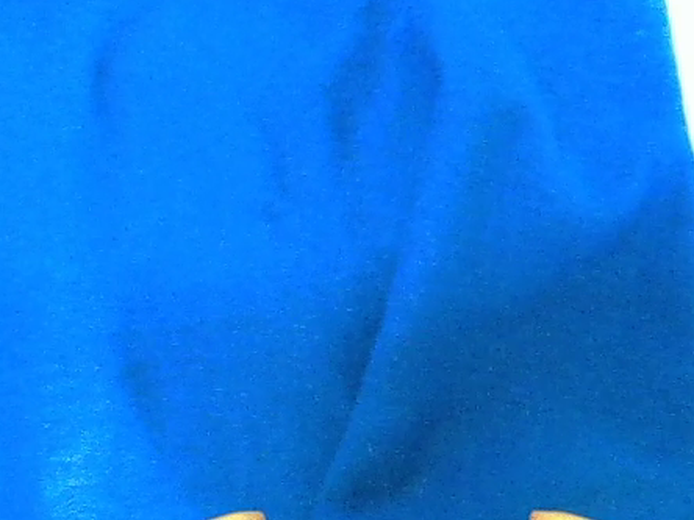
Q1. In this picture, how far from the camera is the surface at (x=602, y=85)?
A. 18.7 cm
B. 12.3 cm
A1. B. 12.3 cm

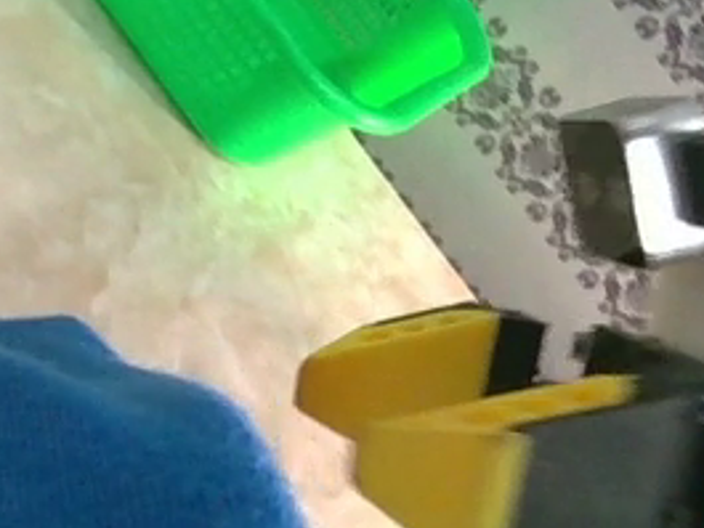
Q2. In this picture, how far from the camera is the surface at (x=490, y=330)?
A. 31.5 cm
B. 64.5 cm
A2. A. 31.5 cm

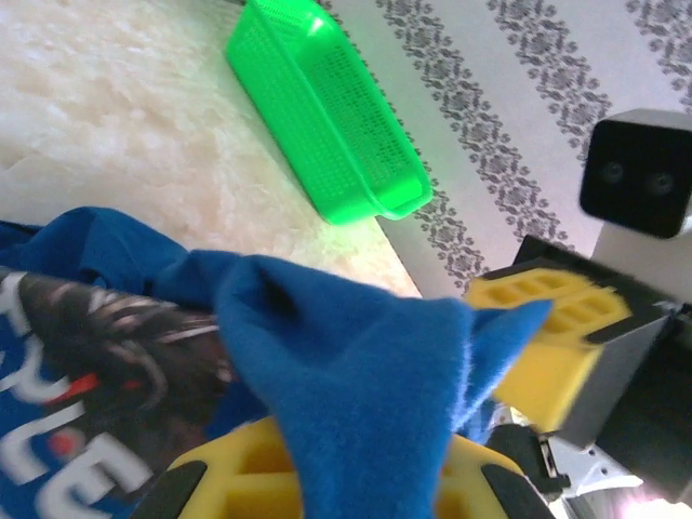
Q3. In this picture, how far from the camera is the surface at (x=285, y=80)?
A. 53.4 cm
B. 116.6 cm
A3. A. 53.4 cm

